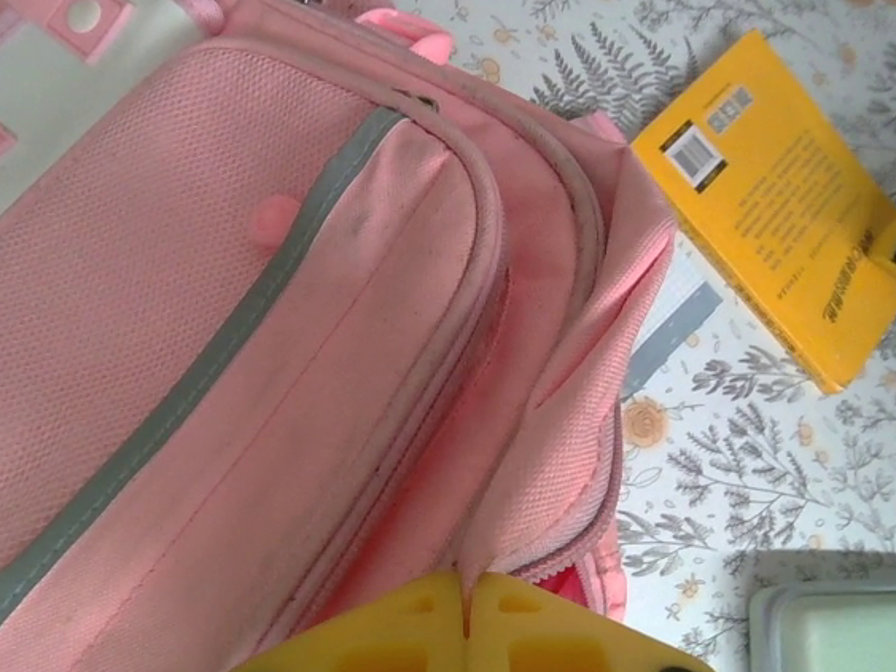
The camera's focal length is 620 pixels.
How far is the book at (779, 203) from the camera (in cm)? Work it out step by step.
Real size ≈ 20.9 cm
Edges: (687, 90), (884, 332)
Apparent size = √((884 - 687)² + (332 - 90)²) = 312 px
Depth = focal length · real size / apparent size = 620 · 20.9 / 312 = 41.5 cm
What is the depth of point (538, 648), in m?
0.072
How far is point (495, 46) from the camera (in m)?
0.375
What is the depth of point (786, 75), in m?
0.427
